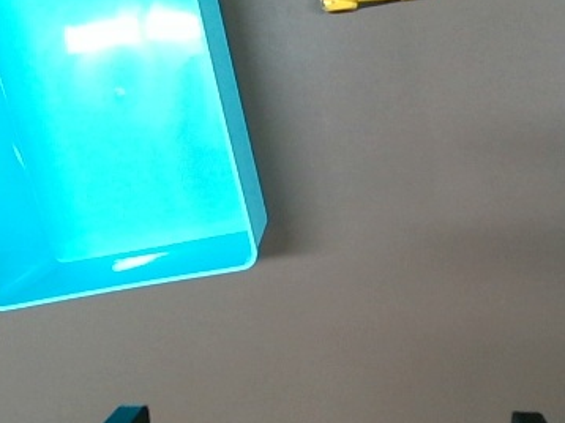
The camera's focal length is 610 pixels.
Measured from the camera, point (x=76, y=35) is 59 cm away.
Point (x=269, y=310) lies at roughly 62 cm from the camera.
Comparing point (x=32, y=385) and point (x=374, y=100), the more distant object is point (x=32, y=385).
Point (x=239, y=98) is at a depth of 57 cm.
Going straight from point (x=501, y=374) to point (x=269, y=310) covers 25 cm.
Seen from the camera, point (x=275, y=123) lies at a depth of 58 cm.
